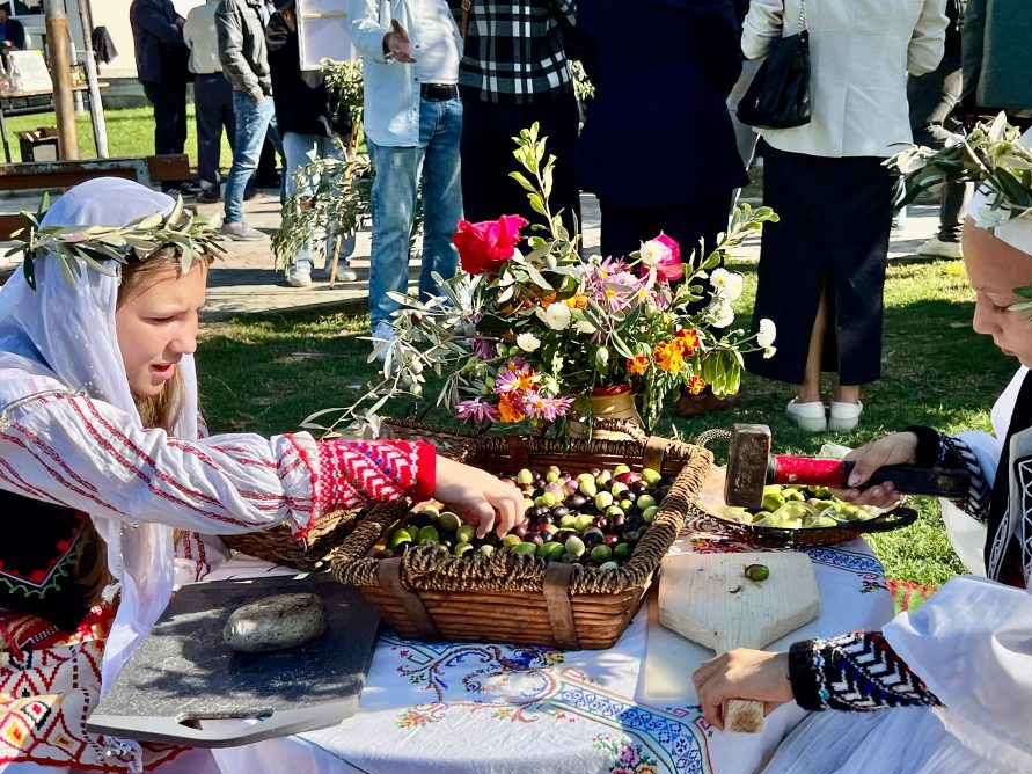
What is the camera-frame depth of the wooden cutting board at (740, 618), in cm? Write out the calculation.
Edge pixels: (656, 609), (820, 609)
Real span across the line of sight ≈ 26.8 cm
Span in pixels = 820 - 656 = 164 px
Focal length ≈ 1180 px
Depth = focal length * real span / span in pixels = 1180 * 26.8 / 164 = 192.8 cm
